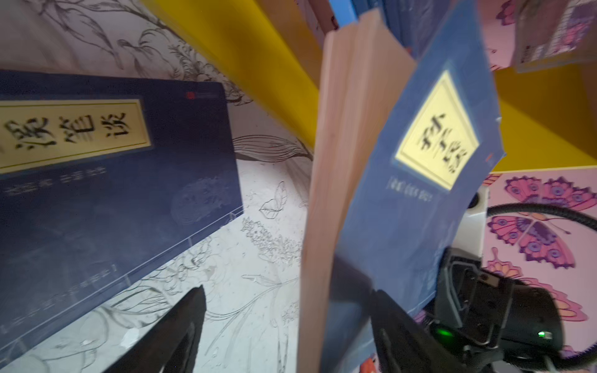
Q1. From which side should air be blown at the upright blue book near (x=403, y=226) to move it toward the photo's middle, right or left?
A) left
B) right
A1. B)

Q2. To widen the gap between the navy book near (x=113, y=200) and the upright blue book near (x=403, y=226) by moving only the upright blue book near (x=403, y=226), should it be shoved left or right in the image?
A) right
B) left
A2. A)

